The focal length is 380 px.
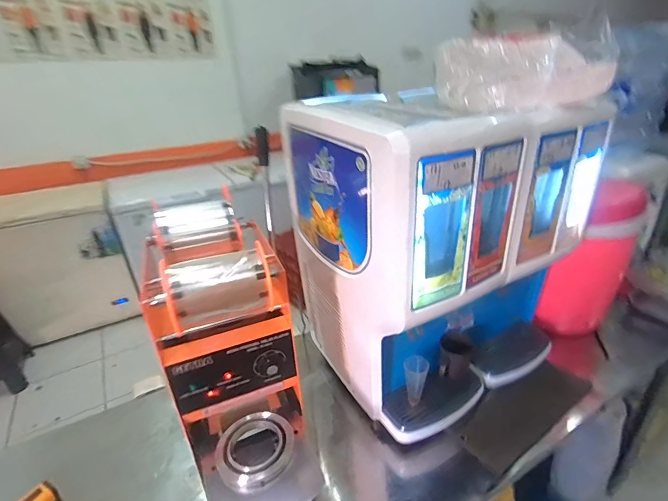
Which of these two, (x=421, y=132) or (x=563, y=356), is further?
(x=563, y=356)

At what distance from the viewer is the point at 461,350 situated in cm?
85.0

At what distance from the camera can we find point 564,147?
2.168 feet

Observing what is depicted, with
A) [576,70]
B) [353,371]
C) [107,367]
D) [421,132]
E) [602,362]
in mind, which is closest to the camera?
[421,132]

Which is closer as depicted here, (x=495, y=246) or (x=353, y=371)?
(x=495, y=246)

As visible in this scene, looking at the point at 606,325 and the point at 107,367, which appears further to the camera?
the point at 107,367

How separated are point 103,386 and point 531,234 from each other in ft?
7.94

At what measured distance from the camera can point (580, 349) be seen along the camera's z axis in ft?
3.39

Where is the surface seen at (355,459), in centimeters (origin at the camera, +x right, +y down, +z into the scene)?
(6.0, 56.9, 102.0)

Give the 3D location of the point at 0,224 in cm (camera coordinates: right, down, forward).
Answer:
(-181.5, -14.3, 225.5)

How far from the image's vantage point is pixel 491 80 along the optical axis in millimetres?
646

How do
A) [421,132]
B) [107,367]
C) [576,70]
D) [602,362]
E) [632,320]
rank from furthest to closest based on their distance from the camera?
[107,367] > [632,320] > [602,362] > [576,70] > [421,132]

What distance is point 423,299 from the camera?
0.63m

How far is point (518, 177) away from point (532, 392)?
808 millimetres

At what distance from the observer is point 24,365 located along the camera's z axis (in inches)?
89.59

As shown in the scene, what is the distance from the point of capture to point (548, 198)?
0.71 meters

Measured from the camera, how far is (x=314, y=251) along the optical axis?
85.6cm

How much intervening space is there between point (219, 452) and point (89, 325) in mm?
2186

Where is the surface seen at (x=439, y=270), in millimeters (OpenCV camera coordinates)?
(181, 35, 627)

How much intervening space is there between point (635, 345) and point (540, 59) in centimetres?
113.1

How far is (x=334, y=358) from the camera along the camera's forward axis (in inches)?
39.13

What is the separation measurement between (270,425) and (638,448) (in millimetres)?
1575

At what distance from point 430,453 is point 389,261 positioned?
0.52 m
